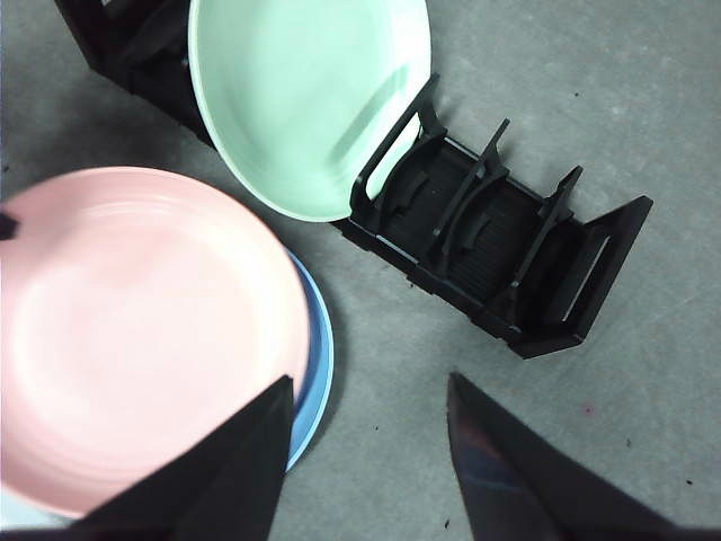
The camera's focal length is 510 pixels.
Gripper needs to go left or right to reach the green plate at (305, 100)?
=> left
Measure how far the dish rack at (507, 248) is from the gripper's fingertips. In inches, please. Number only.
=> 11.6
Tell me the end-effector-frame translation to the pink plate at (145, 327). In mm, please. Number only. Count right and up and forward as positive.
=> (-140, -77, 180)
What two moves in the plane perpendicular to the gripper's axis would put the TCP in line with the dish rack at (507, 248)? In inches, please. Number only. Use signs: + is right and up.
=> (4.2, -2.2)
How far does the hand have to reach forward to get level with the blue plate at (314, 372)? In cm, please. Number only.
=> 18.4
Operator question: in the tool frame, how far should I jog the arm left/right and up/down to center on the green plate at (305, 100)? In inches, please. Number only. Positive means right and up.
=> (-1.7, 2.1)
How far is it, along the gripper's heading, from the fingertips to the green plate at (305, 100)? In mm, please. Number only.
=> 256
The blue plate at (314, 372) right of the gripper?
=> No
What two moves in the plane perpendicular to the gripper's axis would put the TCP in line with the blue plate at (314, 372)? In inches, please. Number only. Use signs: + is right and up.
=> (-1.4, -4.5)
